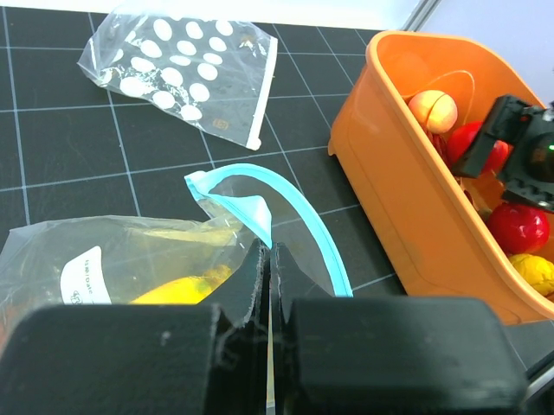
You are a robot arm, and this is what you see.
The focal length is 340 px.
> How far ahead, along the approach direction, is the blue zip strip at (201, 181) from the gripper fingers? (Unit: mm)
Approximately 60 mm.
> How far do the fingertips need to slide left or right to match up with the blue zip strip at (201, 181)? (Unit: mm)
Around 41 mm to the left.
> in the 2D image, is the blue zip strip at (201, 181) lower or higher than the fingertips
The blue zip strip at (201, 181) is higher in the 2D image.
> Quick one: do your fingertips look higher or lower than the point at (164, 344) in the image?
The fingertips are higher in the image.
